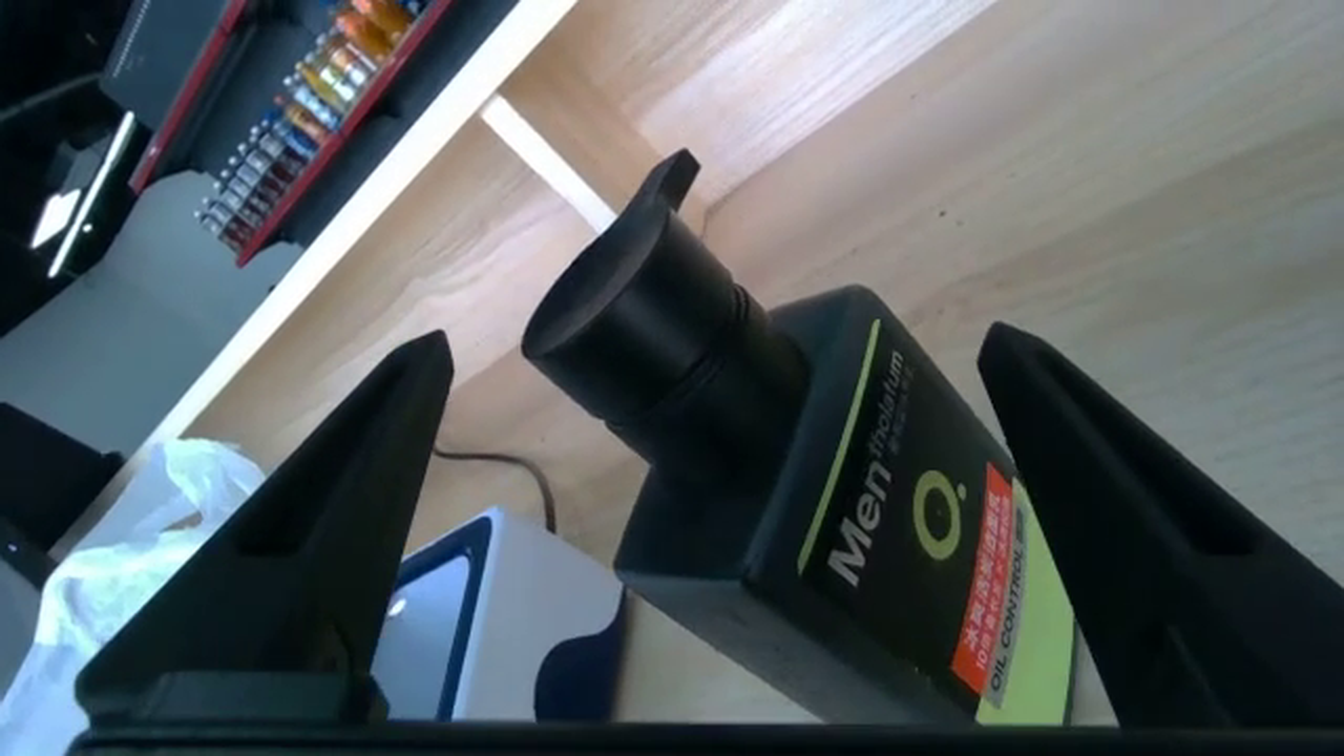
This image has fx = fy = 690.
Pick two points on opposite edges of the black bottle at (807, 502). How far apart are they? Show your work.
Real size ≈ 6.0 cm
Opposite edges: (705, 638), (921, 352)
Size in pixels = √((921 - 705)² + (638 - 352)²) = 358 px
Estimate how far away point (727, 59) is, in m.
0.40
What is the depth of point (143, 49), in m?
2.20
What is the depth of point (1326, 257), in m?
0.17
